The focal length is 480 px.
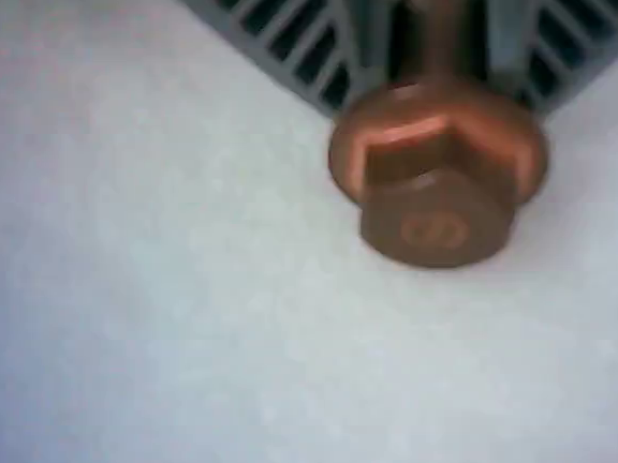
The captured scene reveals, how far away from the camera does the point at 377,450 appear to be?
0.165m

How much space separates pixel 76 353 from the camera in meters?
0.138

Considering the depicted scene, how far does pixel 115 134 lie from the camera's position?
11.1 centimetres

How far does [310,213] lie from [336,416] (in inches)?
2.86

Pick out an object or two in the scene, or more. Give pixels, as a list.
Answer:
- copper bolt [437, 178]

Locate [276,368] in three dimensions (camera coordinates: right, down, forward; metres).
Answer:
(-0.010, 0.041, 0.146)

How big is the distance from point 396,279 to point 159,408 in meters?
0.083

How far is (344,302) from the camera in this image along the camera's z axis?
13.7cm

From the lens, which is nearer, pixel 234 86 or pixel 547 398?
pixel 234 86

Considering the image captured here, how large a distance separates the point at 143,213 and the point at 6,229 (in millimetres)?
33

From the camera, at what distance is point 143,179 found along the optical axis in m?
0.116

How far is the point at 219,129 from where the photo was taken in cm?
11.2

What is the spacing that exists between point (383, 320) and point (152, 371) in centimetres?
6.9

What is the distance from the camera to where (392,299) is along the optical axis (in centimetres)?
13.8

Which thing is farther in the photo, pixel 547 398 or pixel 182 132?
pixel 547 398

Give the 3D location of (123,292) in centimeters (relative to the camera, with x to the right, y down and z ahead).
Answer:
(-4.9, 1.6, 13.0)

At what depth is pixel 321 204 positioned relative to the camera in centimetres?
12.3
